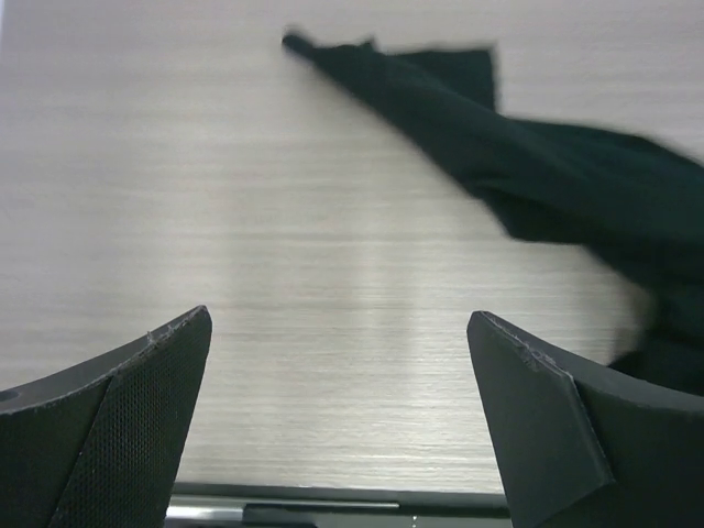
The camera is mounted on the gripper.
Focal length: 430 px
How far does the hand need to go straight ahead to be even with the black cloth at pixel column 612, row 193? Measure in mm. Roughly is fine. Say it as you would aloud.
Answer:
two hundred eight millimetres
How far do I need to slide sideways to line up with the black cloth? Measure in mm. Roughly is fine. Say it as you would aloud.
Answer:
right by two hundred thirty-four millimetres
